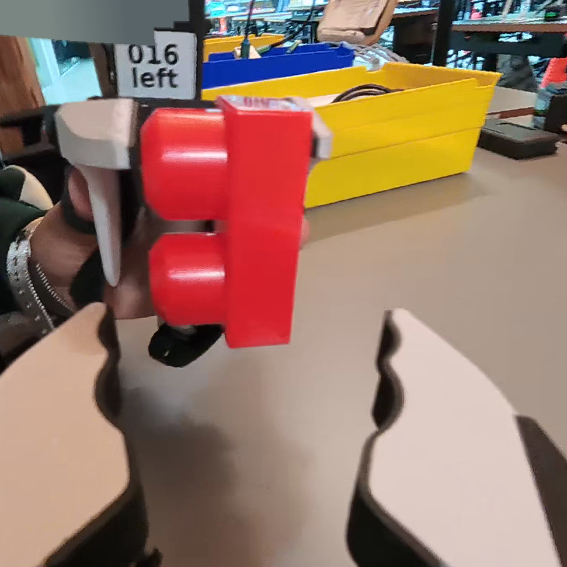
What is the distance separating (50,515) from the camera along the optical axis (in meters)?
0.063

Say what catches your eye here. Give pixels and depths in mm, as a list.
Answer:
- blue bin (276, 63): 845 mm

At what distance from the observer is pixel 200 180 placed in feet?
0.383

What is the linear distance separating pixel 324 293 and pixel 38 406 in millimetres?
293

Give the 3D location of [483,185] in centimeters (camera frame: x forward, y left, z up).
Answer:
(55.3, -22.0, 10.4)

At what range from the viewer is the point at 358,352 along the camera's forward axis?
30.0 cm

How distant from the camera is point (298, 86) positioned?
26.00 inches

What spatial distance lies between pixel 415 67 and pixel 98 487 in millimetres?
680

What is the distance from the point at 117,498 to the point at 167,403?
206mm

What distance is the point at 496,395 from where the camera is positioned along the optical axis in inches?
3.78

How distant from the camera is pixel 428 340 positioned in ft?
0.373

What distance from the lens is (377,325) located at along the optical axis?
1.066 feet

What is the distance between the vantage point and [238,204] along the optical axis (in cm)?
11.8

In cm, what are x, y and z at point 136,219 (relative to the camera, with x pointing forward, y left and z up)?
(19.5, 6.1, 2.6)
